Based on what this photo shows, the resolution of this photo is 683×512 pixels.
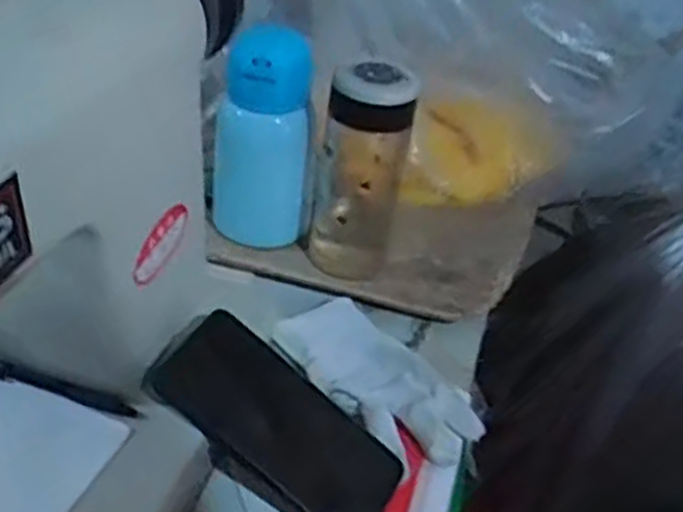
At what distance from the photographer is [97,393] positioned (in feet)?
1.656

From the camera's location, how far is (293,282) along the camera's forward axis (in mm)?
690

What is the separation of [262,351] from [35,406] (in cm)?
14.6

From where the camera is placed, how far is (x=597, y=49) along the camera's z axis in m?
0.851

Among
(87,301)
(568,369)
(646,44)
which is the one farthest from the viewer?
(568,369)

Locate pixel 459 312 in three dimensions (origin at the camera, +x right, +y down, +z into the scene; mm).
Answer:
(95, 46, 669)

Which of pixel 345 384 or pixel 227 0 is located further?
pixel 345 384

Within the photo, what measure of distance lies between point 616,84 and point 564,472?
455 mm

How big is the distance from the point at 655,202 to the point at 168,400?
65.0 centimetres

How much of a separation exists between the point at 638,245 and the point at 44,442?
2.230ft

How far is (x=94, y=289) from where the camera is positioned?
0.449 meters

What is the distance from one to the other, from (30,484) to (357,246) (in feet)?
1.073

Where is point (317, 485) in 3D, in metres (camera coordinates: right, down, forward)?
(-0.015, 0.142, 0.511)

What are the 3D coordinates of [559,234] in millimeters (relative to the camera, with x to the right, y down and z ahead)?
(267, -26, 1028)

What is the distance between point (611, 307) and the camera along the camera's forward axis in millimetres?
923

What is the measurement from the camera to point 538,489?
102.6 cm

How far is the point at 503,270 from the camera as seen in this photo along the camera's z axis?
70.8 cm

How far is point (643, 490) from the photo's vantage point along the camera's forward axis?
81.8 cm

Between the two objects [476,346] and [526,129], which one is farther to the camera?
[526,129]

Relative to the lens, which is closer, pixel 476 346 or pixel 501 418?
pixel 476 346

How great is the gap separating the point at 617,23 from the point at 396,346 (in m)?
0.448

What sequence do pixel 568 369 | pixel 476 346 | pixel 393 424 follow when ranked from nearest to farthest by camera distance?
pixel 393 424, pixel 476 346, pixel 568 369

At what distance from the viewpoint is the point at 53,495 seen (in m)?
0.451
